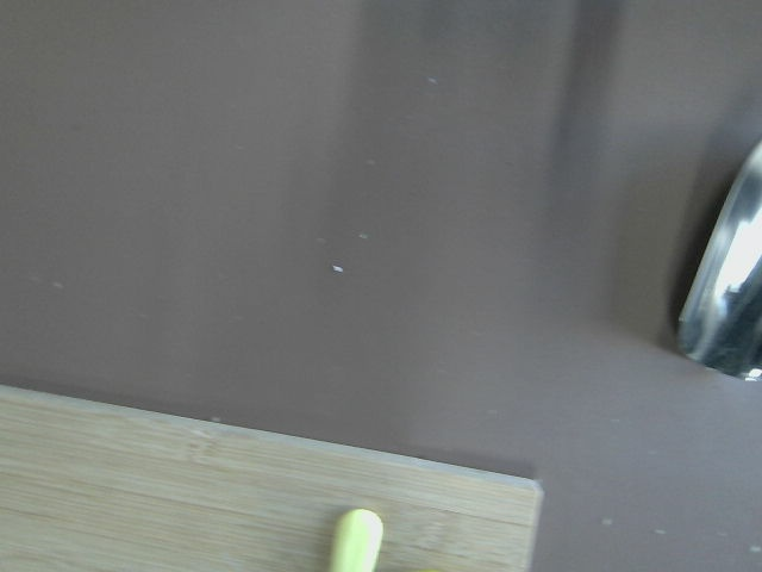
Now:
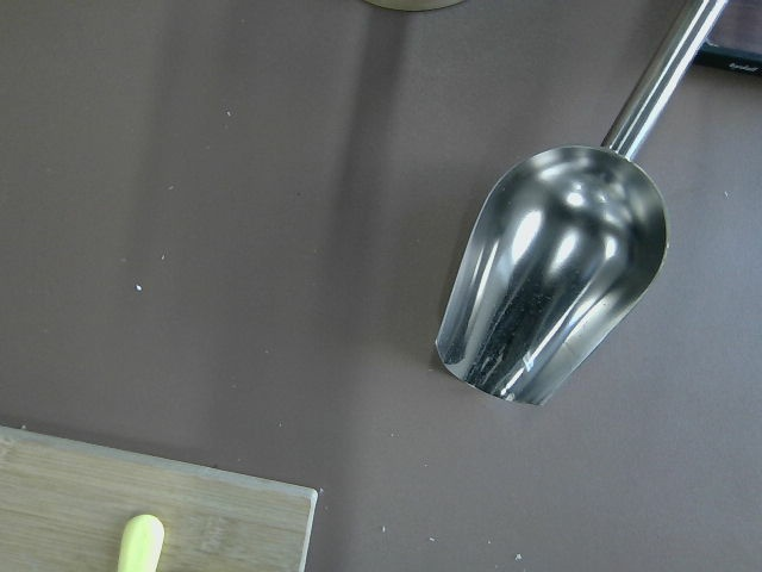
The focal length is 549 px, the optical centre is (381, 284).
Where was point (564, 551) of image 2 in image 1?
out of view
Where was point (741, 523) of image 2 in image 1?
out of view
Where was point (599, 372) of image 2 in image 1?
out of view
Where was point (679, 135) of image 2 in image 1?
out of view
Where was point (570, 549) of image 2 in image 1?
out of view
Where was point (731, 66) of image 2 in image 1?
out of view
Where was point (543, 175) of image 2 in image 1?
out of view
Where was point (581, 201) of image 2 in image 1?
out of view
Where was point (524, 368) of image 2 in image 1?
out of view
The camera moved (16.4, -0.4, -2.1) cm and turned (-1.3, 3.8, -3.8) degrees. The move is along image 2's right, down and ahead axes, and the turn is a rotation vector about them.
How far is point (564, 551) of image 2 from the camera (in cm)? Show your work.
Same point in image 1: out of view, so can't triangulate
Depth by eye ≈ 32.5 cm
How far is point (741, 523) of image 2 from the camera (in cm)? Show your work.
Same point in image 1: out of view, so can't triangulate
Depth by eye ≈ 32.2 cm
